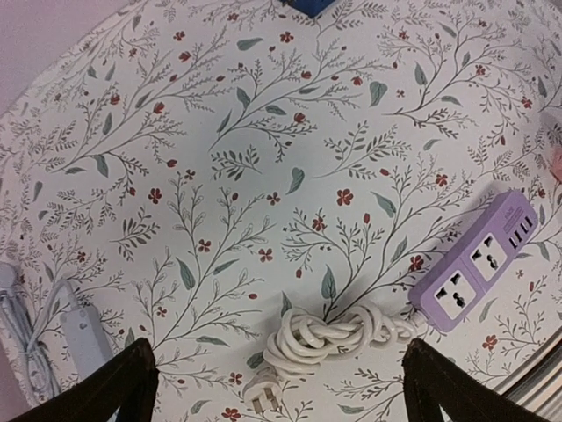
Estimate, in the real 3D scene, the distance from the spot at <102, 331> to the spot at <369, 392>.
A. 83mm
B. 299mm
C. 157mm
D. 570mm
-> B.
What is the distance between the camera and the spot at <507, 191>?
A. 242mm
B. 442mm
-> A.
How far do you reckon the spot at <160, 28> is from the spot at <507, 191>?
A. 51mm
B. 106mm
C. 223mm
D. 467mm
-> D.
